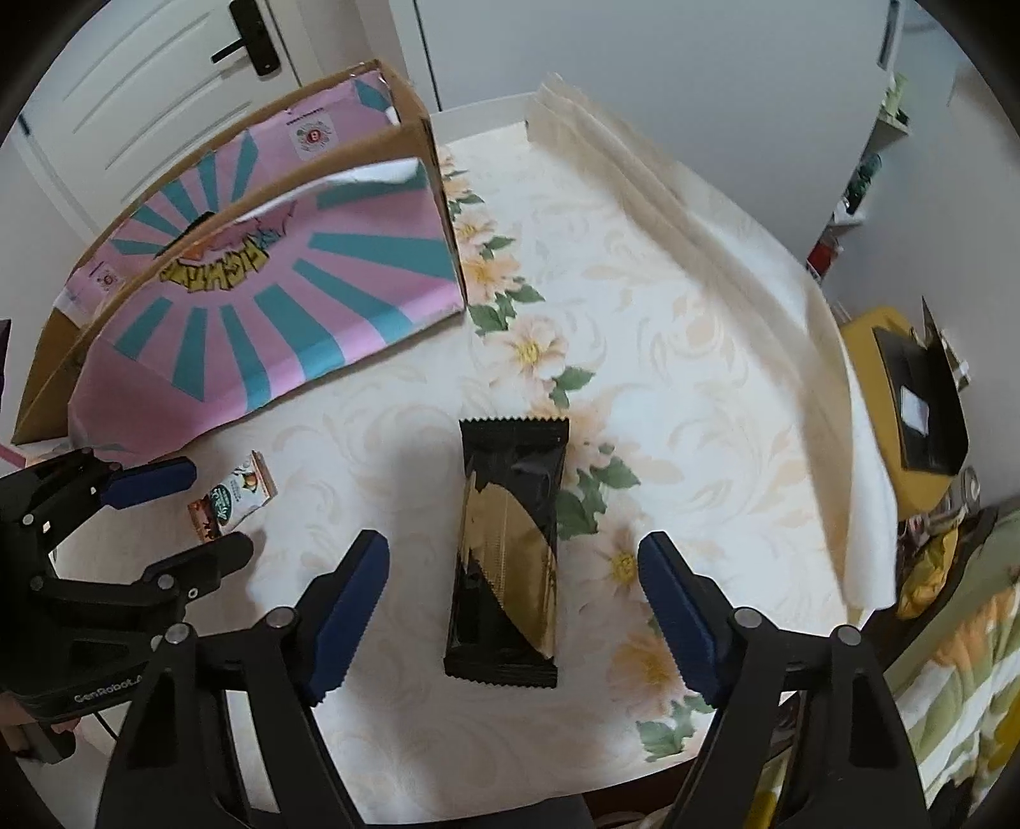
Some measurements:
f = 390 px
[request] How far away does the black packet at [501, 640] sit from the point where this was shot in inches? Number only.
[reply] 4.8
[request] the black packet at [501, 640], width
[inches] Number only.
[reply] 1.4
